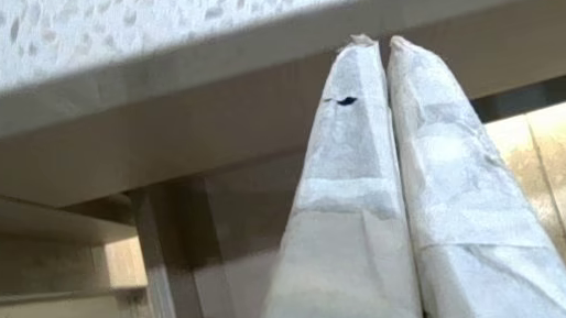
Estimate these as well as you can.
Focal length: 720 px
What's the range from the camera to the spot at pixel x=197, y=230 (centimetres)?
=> Approx. 74.6 centimetres
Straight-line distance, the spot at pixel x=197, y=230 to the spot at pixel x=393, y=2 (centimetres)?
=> Approx. 57.3 centimetres
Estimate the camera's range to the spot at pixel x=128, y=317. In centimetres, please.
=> Approx. 93.1 centimetres
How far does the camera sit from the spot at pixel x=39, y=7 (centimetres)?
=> Approx. 19.8 centimetres
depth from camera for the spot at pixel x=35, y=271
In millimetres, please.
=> Approx. 615 millimetres
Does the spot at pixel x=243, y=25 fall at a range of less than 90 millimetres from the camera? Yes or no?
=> No
